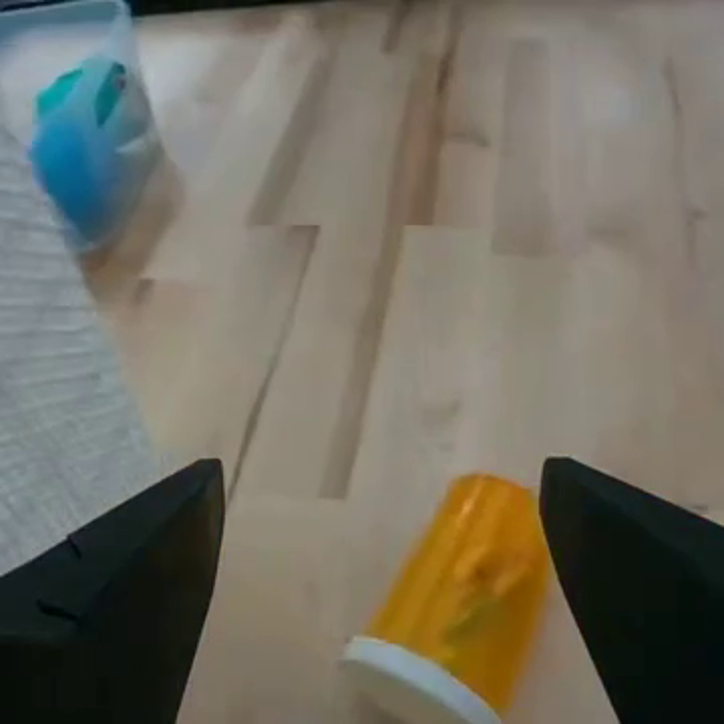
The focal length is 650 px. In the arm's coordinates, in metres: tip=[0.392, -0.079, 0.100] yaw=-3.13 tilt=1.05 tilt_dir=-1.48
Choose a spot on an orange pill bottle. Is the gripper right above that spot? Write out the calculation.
Orange pill bottle: at (461, 600)
Spot straight below the gripper: (407, 625)
Offset right in the image ≈ 0.014 m
Offset up in the image ≈ 0.005 m
Image right, in the arm's axes = (cos(yaw), sin(yaw)) = (cos(-3.13), sin(-3.13)) = (-1.000, -0.012)
Image up, in the arm's axes = (-sin(yaw), cos(yaw)) = (0.012, -1.000)
Move = offset right * image right + offset up * image up = 0.014 * (-1.000, -0.012) + 0.005 * (0.012, -1.000) = (-0.014, -0.005) m
New position = tip + move = (0.392, -0.079) + (-0.014, -0.005) = (0.378, -0.084) m
Distance to move = sqrt((-0.014)^2 + (-0.005)^2) = 0.015 m
Lined up (within 0.02 m)? 0.015 < 0.02, so yes
